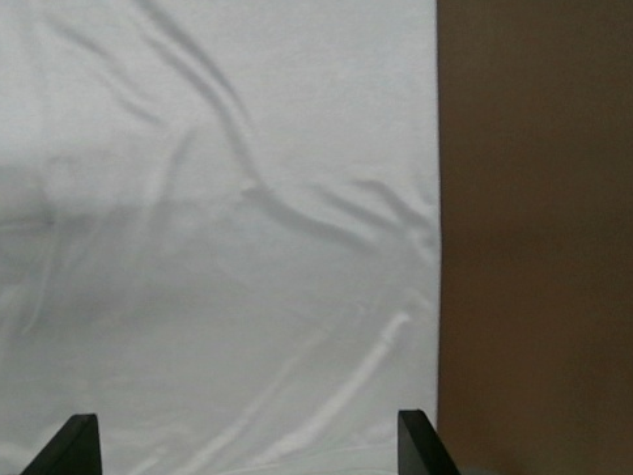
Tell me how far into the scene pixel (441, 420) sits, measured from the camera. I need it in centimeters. about 64.2 cm
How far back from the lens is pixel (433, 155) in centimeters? about 55.5 cm
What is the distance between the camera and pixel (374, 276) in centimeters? about 57.9 cm
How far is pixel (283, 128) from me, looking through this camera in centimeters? about 52.2 cm
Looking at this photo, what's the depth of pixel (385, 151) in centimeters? about 54.5 cm
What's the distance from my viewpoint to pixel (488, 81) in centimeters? about 54.6 cm
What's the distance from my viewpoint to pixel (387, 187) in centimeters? about 55.6 cm
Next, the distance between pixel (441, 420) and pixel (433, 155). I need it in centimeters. about 33.1 cm
